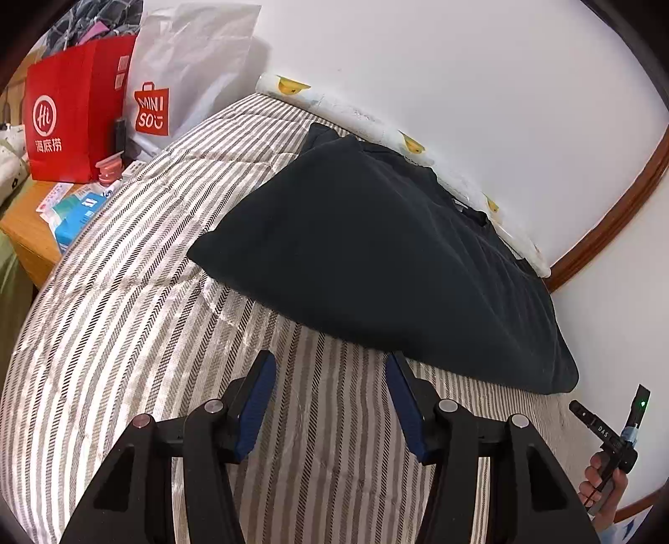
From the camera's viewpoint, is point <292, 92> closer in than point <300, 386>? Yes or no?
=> no
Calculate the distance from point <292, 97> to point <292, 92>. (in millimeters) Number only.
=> 10
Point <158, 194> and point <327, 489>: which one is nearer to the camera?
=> point <327, 489>
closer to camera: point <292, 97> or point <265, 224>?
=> point <265, 224>
